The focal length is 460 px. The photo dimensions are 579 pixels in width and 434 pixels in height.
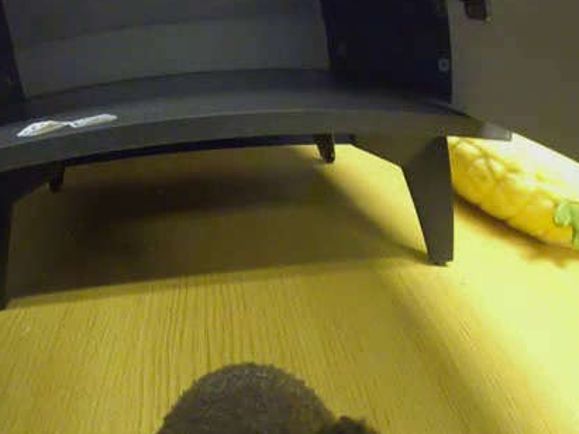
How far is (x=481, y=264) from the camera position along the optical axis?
36.5 cm

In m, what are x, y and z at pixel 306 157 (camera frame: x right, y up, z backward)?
(0.024, 0.089, -0.598)

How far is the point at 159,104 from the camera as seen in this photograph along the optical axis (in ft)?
0.90

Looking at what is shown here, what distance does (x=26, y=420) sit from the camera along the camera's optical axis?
17.5 cm

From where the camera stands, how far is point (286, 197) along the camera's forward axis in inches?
18.13

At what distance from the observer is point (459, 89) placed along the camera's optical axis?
0.27 metres

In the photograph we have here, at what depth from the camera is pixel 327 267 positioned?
337 mm

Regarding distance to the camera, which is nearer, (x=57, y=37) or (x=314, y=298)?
(x=314, y=298)

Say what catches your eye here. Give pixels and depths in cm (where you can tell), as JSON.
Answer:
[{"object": "yellow pineapple plush toy", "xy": [540, 190]}, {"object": "dark shoe cabinet", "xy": [158, 116], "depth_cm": 23.6}]

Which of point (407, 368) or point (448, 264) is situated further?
point (448, 264)

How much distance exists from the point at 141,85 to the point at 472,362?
35.4 cm

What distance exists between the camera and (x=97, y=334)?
0.24m

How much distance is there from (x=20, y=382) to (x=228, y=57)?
408 millimetres

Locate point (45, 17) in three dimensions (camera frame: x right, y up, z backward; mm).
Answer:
(-223, 261, -399)

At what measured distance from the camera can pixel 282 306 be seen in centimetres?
28.6

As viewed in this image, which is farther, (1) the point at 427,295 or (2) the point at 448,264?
(2) the point at 448,264

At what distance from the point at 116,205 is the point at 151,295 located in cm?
18.1

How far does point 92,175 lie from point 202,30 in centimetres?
23.8
